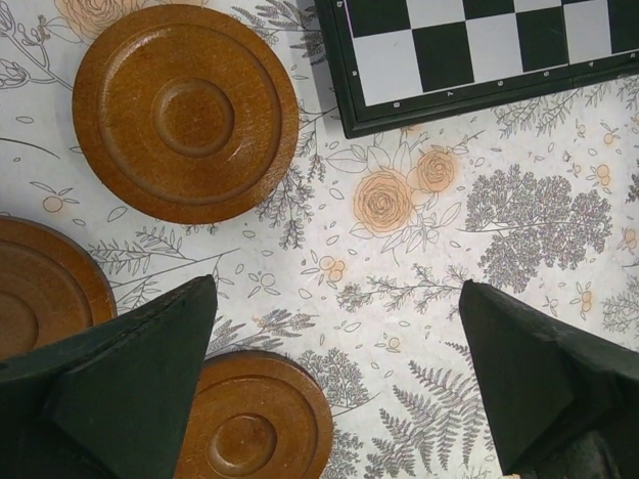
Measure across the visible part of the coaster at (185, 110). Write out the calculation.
Physical span ≈ 10.7 cm
Edges: (74, 98), (296, 130)
Span in pixels = sqrt((296 - 74)^2 + (130 - 98)^2) = 224 px
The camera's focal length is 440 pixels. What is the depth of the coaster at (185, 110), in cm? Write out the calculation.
Depth = focal length * physical span / span in pixels = 440 * 10.7 / 224 = 21.0 cm
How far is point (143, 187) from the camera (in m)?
0.22
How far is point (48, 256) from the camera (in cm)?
21.2
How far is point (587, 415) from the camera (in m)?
0.08
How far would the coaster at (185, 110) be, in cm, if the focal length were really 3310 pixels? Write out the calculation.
Depth = focal length * physical span / span in pixels = 3310 * 10.7 / 224 = 158.1 cm
